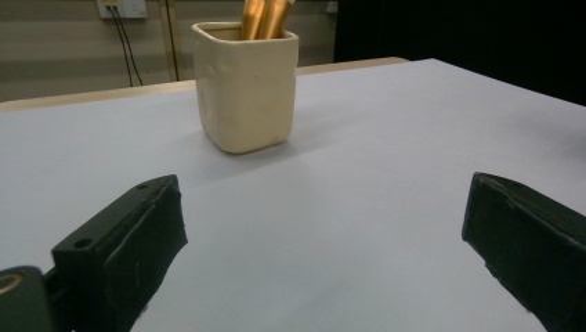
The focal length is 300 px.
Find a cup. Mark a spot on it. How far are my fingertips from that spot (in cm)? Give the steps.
Where the fingertips would meet: pixel (318, 186), depth: about 11.4 cm
Cup: pixel (242, 68), depth: about 24.7 cm
Forward = object depth - fingertip depth = 24.7 - 11.4 = 13.3 cm
Right of the fingertips: about -5.1 cm
Down from the fingertips: about -8.8 cm
Total distance = sqrt(forward^2 + right^2 + down^2) = sqrt(13.3^2 + (-5.1)^2 + (-8.8)^2) = 16.7 cm
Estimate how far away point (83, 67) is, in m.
1.22
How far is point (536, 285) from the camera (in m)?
0.07
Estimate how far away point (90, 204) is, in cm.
23.1
